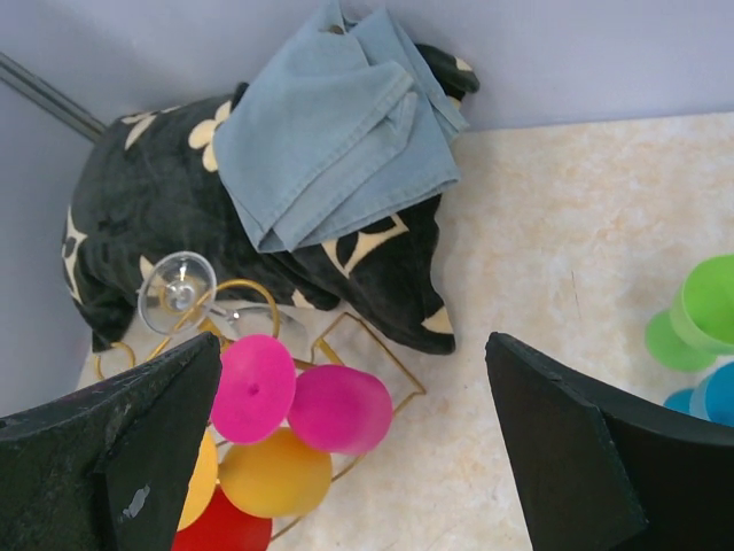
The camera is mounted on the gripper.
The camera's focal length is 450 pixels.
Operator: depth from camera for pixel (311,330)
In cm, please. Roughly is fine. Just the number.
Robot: 69
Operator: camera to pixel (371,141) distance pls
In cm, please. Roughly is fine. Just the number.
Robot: 52
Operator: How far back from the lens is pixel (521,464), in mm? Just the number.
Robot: 119
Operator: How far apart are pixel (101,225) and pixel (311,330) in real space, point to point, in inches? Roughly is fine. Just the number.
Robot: 14
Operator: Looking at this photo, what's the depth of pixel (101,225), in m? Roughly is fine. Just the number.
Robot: 0.66
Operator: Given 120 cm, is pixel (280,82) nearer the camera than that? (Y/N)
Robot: Y
